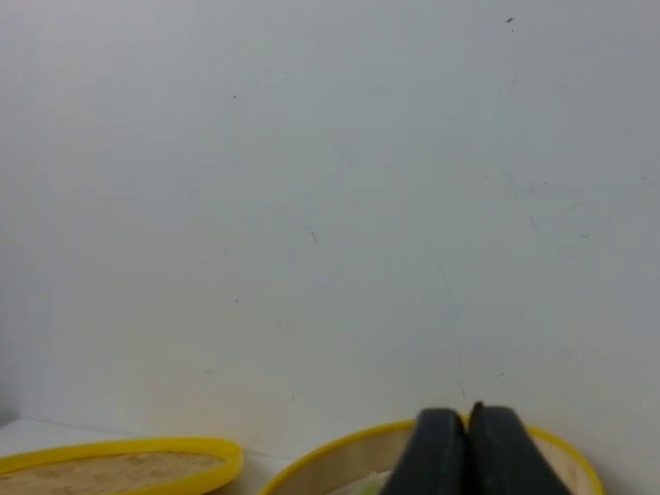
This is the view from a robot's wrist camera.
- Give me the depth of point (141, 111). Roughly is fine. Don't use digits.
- eighty-three centimetres
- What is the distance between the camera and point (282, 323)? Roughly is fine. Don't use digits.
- eighty-one centimetres
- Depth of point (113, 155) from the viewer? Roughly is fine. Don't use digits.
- eighty-seven centimetres
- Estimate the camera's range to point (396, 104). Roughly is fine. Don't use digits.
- sixty-nine centimetres
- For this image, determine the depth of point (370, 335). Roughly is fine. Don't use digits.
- seventy-six centimetres
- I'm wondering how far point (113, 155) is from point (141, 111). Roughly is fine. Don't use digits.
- six centimetres
